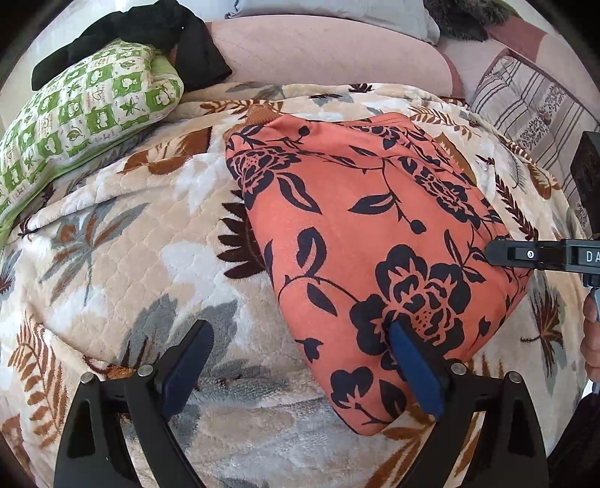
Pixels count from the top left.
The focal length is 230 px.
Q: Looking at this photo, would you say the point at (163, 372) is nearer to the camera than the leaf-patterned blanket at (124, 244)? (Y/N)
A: Y
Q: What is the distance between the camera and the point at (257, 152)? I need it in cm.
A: Its depth is about 16.8 centimetres.
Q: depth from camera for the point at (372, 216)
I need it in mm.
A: Somewhere near 129 millimetres.
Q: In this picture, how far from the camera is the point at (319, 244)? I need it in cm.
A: About 12.0 centimetres.
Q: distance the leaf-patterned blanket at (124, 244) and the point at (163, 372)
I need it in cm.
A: I'd say 16.3 centimetres.
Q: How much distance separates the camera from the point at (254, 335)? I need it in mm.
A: Close to 142 millimetres.
